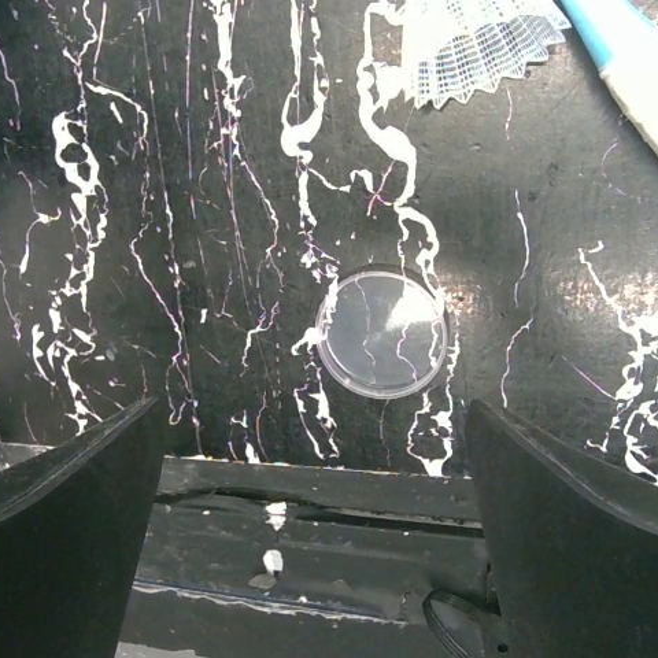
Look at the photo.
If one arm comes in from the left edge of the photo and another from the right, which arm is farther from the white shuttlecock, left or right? left
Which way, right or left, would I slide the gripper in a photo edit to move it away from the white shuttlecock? left
